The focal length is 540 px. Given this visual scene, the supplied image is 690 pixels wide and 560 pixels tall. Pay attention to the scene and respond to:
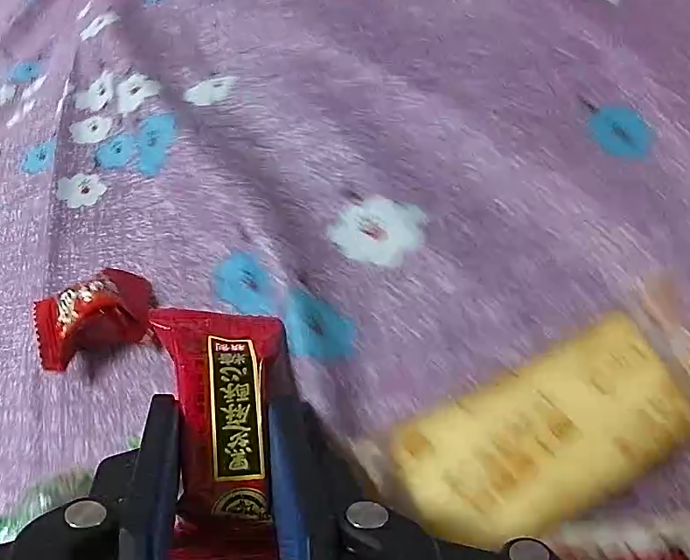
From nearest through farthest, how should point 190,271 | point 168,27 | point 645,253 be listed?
1. point 645,253
2. point 190,271
3. point 168,27

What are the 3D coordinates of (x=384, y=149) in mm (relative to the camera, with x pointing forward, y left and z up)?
(169, -14, 41)

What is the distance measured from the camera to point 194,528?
0.324 ft

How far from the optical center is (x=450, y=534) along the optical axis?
0.100 metres

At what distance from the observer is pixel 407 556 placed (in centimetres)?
7.2

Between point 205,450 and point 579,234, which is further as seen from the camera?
point 579,234

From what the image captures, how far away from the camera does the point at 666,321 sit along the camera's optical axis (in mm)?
118

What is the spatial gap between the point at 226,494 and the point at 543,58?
17.2 centimetres

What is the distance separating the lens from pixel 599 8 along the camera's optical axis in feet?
0.596

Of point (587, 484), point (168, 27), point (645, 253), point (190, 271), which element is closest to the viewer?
point (587, 484)

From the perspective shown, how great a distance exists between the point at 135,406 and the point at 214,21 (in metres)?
0.194

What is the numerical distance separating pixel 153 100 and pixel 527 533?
193mm

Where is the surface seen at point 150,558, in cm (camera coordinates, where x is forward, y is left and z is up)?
(6.8, 2.7, -4.2)

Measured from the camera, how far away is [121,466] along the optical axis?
89 millimetres

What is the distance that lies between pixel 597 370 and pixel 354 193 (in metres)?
0.088

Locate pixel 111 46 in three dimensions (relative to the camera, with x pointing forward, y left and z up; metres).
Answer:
(0.231, 0.111, 0.118)

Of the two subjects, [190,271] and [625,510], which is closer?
[625,510]

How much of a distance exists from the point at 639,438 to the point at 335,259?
9.4 cm

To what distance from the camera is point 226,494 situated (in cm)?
10.3

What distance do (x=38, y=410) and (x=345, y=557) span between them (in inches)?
4.70

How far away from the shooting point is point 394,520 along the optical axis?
3.18 inches

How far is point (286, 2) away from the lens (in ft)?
0.764

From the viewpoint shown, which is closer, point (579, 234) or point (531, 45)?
point (579, 234)
